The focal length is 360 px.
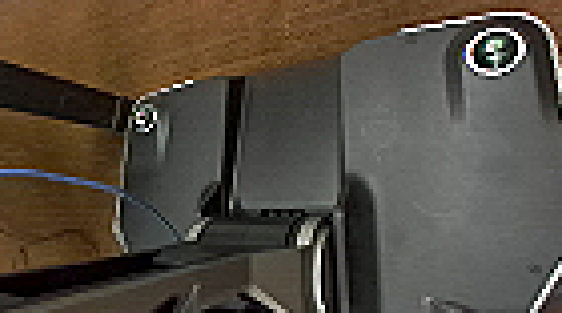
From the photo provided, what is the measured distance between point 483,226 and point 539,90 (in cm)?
15.6

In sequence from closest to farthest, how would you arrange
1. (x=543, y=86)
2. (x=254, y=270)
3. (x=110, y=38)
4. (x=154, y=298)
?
(x=154, y=298)
(x=254, y=270)
(x=543, y=86)
(x=110, y=38)

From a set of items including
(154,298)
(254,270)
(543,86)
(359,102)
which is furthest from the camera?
(359,102)

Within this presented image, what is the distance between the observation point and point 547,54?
40.2 cm

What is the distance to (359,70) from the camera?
492 millimetres

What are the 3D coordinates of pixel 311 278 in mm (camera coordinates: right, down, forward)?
(30, 124, 373)

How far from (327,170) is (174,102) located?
0.308m

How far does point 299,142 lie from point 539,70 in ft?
0.979

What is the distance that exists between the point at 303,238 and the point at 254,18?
47.8cm

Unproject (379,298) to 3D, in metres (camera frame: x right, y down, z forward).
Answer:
(0.109, 0.160, 0.418)

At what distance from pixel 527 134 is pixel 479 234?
117mm

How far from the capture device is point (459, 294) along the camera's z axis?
39.7 cm

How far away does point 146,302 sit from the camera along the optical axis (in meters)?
0.214

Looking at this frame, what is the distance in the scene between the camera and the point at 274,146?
1.874 feet

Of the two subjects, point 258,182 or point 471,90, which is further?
point 258,182

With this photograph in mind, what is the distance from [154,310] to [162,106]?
488 millimetres

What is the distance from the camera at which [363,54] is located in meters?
0.494

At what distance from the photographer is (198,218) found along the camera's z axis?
1.820ft

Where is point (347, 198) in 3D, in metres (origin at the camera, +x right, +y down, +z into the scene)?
(0.081, 0.052, 0.456)

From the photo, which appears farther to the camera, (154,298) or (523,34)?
(523,34)

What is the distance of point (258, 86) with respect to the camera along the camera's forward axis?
62.5cm

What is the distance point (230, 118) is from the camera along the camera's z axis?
592 millimetres
